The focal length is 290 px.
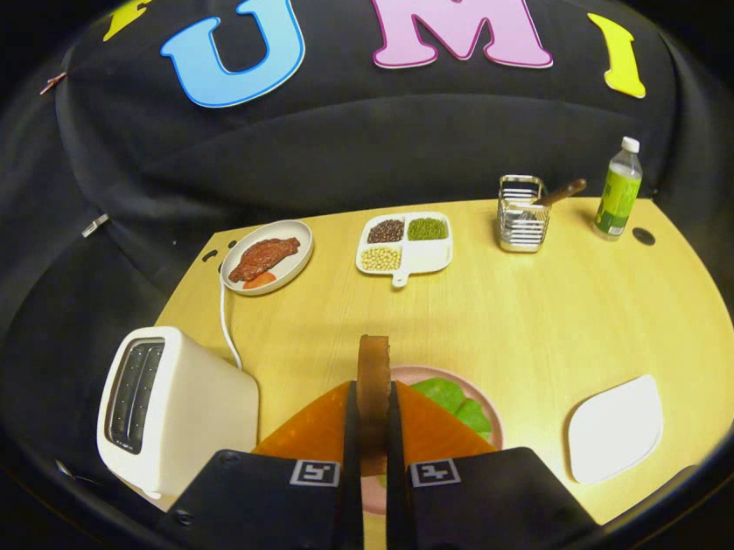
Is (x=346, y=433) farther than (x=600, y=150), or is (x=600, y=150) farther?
(x=600, y=150)

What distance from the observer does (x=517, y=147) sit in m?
0.494

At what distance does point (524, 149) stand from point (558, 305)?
1.316 ft

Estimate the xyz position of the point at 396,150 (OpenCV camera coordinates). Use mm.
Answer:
(59, -293, 537)

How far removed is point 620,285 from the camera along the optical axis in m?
0.315

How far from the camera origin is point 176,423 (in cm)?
17.2

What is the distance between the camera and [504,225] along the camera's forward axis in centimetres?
40.8

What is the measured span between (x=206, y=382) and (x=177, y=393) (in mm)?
48

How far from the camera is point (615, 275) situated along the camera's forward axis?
0.330m

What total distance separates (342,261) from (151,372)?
1.217 feet

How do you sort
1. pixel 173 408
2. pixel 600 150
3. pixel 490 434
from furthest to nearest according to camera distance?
pixel 600 150, pixel 490 434, pixel 173 408

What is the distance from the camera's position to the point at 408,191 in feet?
2.015

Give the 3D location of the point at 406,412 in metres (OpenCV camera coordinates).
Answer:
(0.017, 0.070, 0.113)

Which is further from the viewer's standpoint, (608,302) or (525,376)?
(608,302)

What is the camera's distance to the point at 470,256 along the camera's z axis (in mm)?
438

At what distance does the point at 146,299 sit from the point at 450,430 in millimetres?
960

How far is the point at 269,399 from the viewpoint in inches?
13.16

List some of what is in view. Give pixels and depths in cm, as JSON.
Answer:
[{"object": "pink plate", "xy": [483, 403], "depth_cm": 25.0}, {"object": "bread slice", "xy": [373, 377], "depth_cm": 12.6}]
